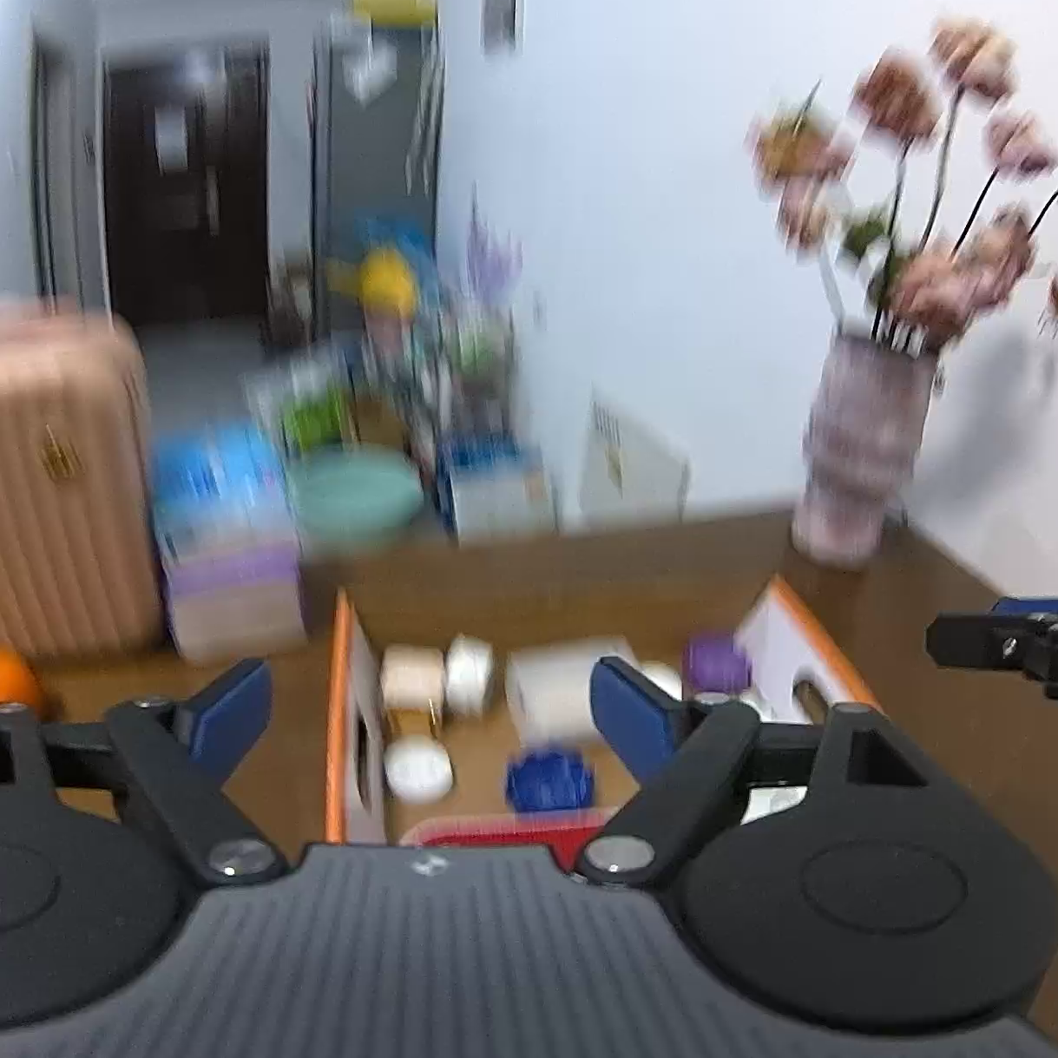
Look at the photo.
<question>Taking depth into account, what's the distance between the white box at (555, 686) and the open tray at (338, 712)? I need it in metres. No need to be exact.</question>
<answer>0.14 metres.</answer>
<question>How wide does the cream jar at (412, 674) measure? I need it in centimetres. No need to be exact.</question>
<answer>4 centimetres.</answer>
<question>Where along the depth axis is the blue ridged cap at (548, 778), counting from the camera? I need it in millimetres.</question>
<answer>354 millimetres.</answer>
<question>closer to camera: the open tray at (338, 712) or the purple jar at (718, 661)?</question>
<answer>The open tray.</answer>
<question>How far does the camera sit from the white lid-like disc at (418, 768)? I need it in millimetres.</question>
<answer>372 millimetres.</answer>
